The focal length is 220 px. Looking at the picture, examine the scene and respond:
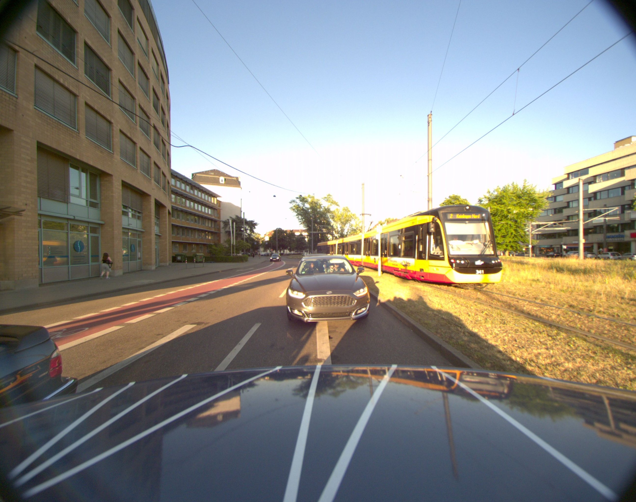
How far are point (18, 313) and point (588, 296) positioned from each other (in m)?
18.7

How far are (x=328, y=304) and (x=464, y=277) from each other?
6773 millimetres

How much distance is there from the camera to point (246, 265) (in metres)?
32.2

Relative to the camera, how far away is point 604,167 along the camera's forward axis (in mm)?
50361

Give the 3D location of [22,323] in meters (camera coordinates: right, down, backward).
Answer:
(-8.10, 1.91, -6.10)

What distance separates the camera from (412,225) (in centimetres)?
1054

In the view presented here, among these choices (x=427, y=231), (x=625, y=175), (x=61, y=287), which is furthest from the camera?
(x=625, y=175)

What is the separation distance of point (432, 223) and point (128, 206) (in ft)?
70.9

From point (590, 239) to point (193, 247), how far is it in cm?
9224

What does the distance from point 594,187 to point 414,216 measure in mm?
73499

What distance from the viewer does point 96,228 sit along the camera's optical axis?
47.4 ft

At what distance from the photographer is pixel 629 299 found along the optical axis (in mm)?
7133

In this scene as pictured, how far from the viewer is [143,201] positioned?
20.0m

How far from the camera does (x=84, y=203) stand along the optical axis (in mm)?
14856

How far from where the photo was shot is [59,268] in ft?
39.3

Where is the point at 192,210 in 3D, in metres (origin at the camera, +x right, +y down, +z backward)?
(-25.16, -8.43, -44.16)

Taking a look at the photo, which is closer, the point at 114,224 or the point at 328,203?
the point at 114,224

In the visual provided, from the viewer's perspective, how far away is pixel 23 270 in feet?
32.0

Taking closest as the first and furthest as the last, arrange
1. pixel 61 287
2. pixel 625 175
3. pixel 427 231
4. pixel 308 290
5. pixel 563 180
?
1. pixel 308 290
2. pixel 427 231
3. pixel 61 287
4. pixel 625 175
5. pixel 563 180

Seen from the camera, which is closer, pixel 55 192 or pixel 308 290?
pixel 308 290

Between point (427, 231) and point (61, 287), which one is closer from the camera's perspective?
point (427, 231)

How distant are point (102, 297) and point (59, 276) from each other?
514cm

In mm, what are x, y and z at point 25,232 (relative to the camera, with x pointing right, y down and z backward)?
(-12920, -933, -9834)
